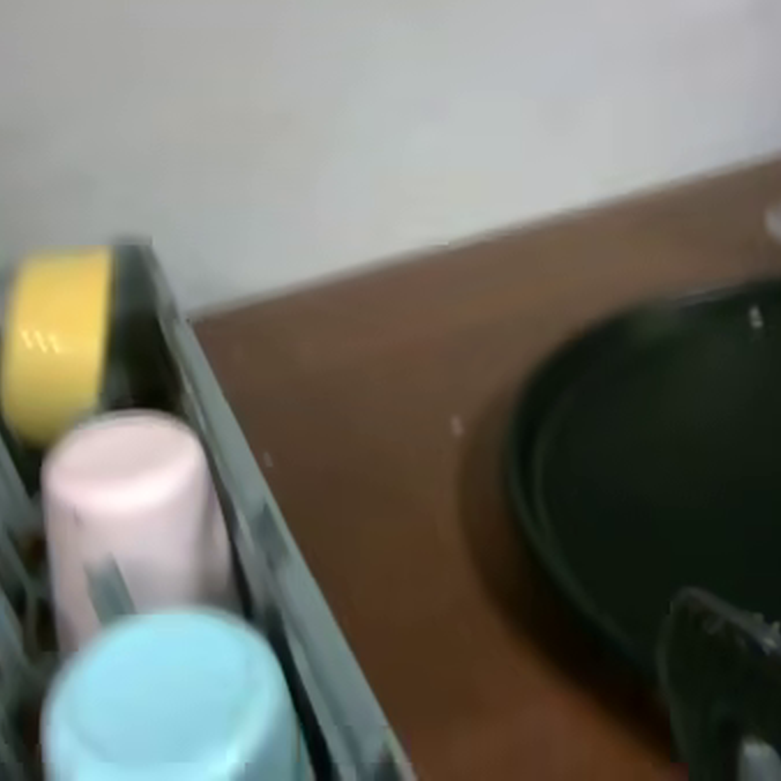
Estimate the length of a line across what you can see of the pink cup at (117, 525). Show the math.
Physical size: about 5.8 cm
Edges: (49, 542), (215, 501)
Size in pixels = sqrt((215 - 49)^2 + (542 - 501)^2) = 171 px
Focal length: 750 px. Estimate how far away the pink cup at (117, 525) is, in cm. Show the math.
Distance from the camera = focal length * physical size / size in pixels = 750 * 5.8 / 171 = 25.4 cm
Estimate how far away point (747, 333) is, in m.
0.45
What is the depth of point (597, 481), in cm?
36.3
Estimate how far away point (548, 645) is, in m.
0.29
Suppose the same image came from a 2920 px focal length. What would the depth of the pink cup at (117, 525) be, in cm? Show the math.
Distance from the camera = focal length * physical size / size in pixels = 2920 * 5.8 / 171 = 99.0 cm
